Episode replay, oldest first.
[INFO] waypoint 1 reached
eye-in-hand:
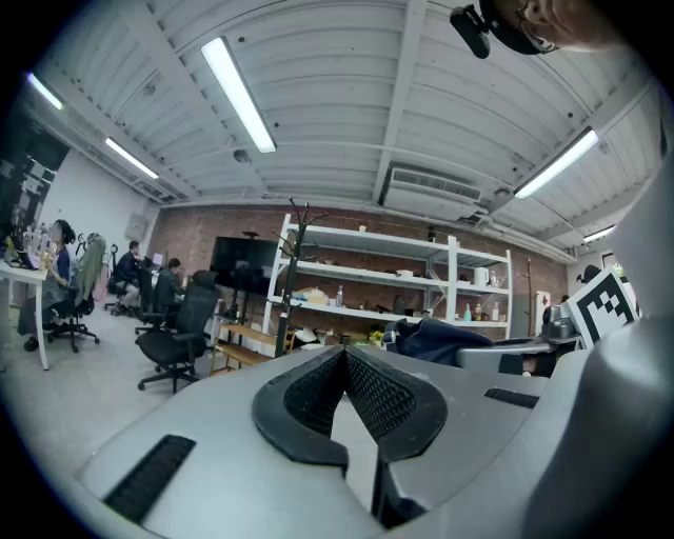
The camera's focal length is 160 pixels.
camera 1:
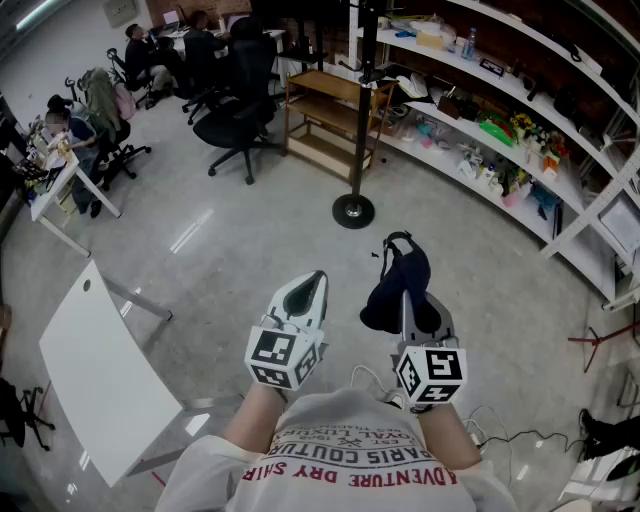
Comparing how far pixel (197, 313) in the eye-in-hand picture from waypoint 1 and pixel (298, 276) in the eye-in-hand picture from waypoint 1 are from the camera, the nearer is pixel (197, 313) in the eye-in-hand picture from waypoint 1.
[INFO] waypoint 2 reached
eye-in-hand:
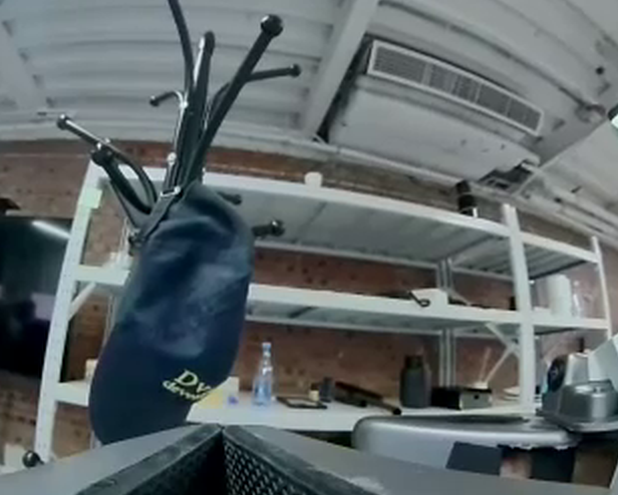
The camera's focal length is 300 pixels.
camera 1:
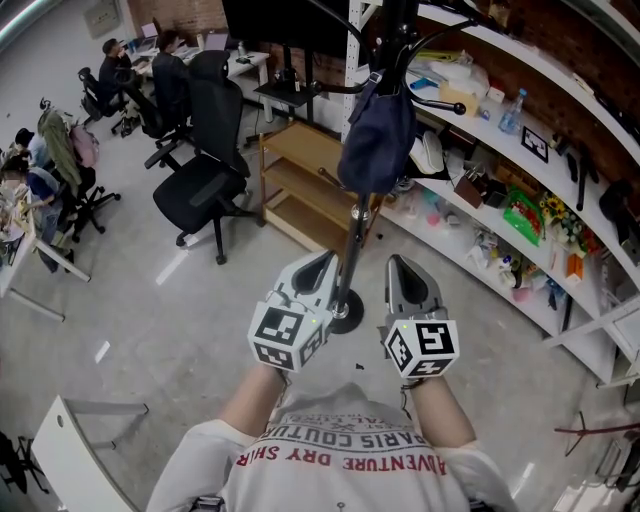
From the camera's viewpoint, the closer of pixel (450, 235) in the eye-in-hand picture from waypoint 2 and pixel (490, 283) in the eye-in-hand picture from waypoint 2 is pixel (450, 235) in the eye-in-hand picture from waypoint 2.
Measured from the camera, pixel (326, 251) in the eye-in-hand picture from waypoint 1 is two hundred thirty-four centimetres away.
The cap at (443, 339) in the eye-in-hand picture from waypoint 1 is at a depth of seventeen centimetres.
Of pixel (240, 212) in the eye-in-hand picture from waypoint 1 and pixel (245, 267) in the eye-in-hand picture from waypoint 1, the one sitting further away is pixel (240, 212) in the eye-in-hand picture from waypoint 1.
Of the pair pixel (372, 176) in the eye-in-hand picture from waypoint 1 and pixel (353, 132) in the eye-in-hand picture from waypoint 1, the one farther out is pixel (372, 176) in the eye-in-hand picture from waypoint 1.
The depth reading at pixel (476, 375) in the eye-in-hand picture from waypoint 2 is one hundred ninety-one centimetres.
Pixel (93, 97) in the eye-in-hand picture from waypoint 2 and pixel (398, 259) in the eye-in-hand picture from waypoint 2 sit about two hundred thirty-nine centimetres from each other.
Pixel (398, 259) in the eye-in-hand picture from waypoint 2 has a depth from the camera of one hundred ninety-nine centimetres.
